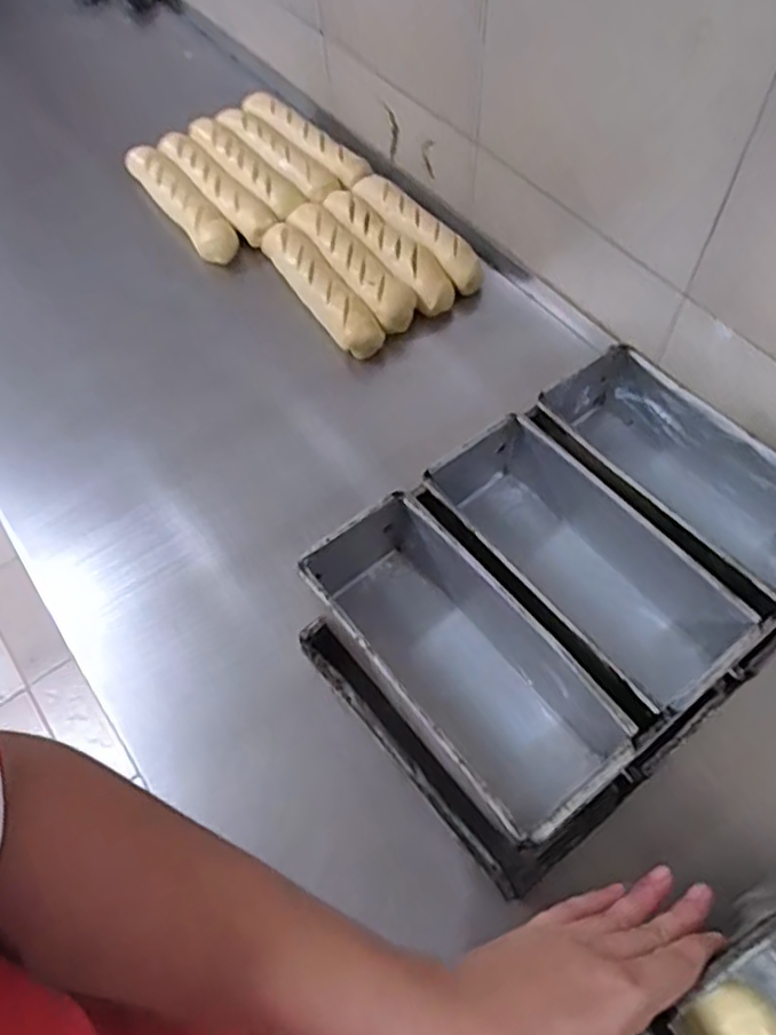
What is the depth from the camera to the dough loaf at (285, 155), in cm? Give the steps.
Edges: (229, 108), (328, 195)
Actual span across the view ≈ 17.3 cm
Span in the image = √((328 - 229)² + (195 - 108)²) = 132 px
Focal length ≈ 740 px
Depth = focal length · actual span / span in the image = 740 · 17.3 / 132 = 97.0 cm
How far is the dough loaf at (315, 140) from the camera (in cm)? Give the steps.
Edges: (251, 94), (361, 178)
Actual span across the view ≈ 18.5 cm
Span in the image = √((361 - 251)² + (178 - 94)²) = 138 px
Depth = focal length · actual span / span in the image = 740 · 18.5 / 138 = 99.2 cm
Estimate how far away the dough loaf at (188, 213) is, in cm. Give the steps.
Edges: (135, 147), (232, 261)
Actual span across the view ≈ 19.0 cm
Span in the image = √((232 - 135)² + (261 - 147)²) = 150 px
Depth = focal length · actual span / span in the image = 740 · 19.0 / 150 = 93.7 cm
